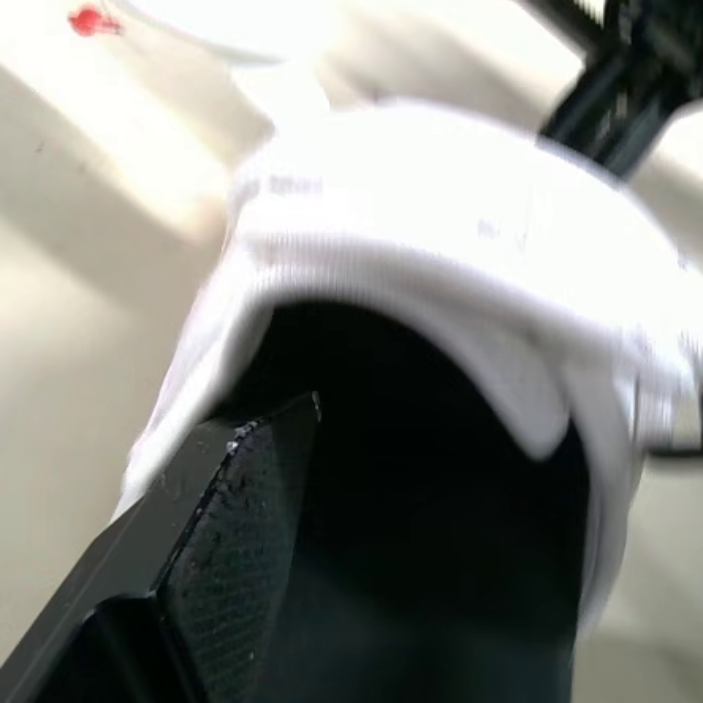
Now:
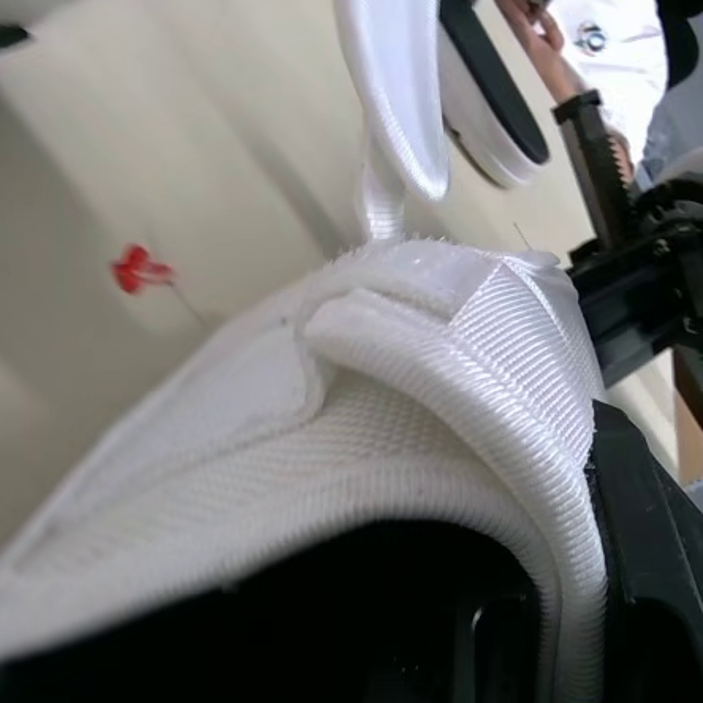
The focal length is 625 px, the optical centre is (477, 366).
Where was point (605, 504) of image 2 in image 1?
on the gripper
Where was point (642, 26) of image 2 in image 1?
out of view
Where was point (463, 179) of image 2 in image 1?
out of view
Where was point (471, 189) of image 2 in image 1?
[469, 6]
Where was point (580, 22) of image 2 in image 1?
out of view
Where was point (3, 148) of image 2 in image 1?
out of view
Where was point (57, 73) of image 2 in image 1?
out of view
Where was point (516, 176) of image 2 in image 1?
out of view
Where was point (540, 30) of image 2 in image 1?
out of view
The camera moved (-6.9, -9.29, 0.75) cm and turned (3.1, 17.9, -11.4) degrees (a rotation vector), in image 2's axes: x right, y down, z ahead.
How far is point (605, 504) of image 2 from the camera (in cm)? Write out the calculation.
In image 1: it moves with the camera, so can't triangulate
Estimated depth ≈ 6.4 cm
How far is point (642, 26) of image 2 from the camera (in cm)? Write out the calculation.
In image 1: out of view, so can't triangulate
Estimated depth ≈ 108.5 cm
